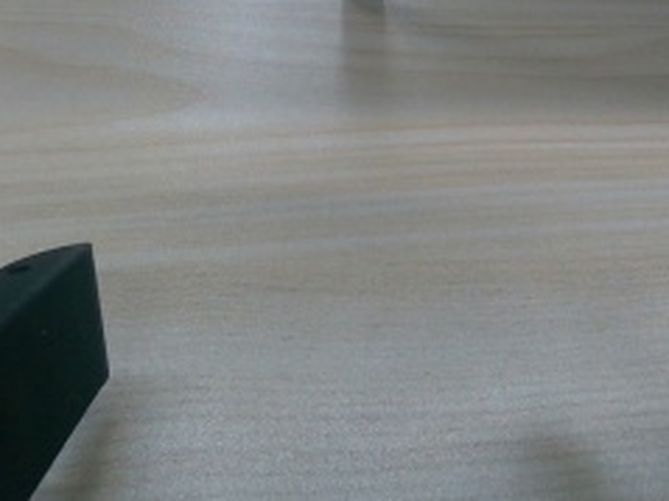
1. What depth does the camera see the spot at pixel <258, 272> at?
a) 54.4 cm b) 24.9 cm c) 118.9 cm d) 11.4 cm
d) 11.4 cm
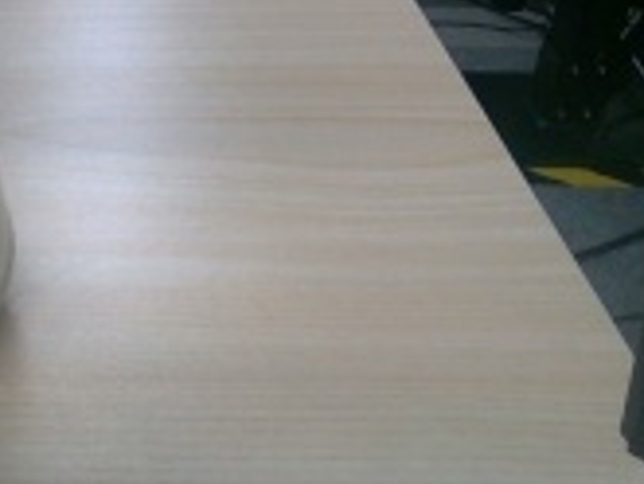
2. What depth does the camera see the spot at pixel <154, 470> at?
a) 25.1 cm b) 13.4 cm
b) 13.4 cm
